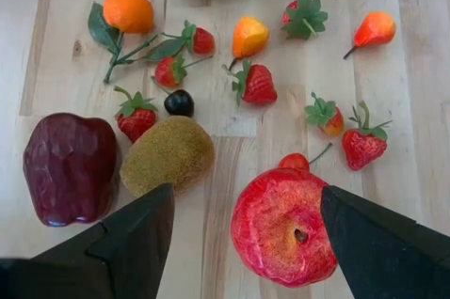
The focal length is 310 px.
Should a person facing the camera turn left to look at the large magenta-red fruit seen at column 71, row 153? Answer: no
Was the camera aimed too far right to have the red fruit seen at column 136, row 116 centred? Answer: yes
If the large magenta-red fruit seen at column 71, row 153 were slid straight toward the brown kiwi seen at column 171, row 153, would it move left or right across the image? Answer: right
